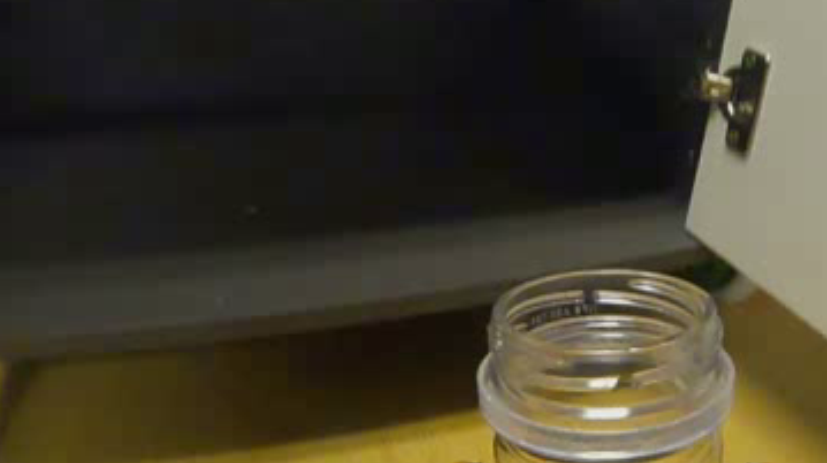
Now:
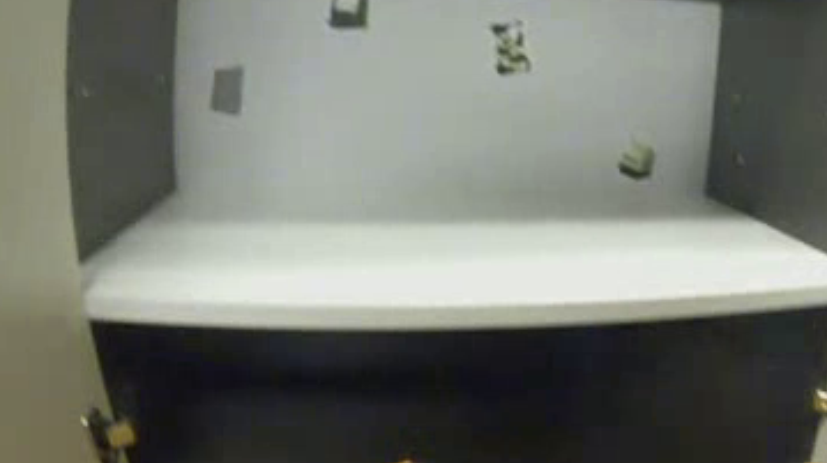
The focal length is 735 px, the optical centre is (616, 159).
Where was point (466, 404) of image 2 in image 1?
[278, 132]
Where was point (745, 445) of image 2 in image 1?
[615, 164]
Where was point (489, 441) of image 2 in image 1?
[303, 167]
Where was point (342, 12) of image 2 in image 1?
out of view
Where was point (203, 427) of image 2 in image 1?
out of view
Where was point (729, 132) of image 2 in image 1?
out of view
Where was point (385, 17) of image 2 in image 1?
out of view
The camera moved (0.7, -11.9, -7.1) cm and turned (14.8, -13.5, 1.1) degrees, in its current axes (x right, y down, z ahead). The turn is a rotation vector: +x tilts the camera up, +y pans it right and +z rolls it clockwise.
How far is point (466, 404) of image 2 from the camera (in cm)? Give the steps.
Same point in image 1: (278, 132)
Lens distortion: too large to triangulate
Depth by eye ≈ 56.0 cm
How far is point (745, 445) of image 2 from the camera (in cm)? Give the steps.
Same point in image 1: (615, 164)
Lens distortion: too large to triangulate
Depth by eye ≈ 51.5 cm
